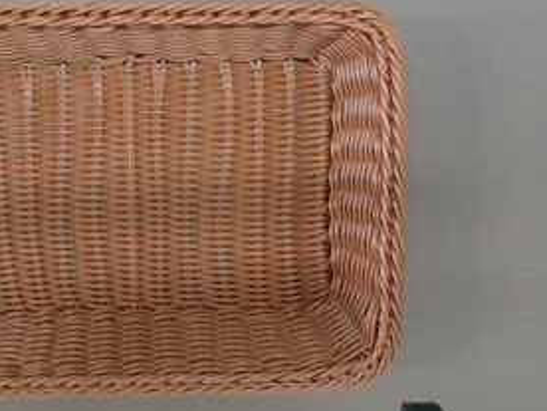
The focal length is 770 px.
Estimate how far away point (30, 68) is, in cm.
50.2
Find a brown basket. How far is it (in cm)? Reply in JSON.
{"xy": [109, 14], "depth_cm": 43.7}
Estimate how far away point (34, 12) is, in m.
0.438
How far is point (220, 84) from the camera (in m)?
0.509
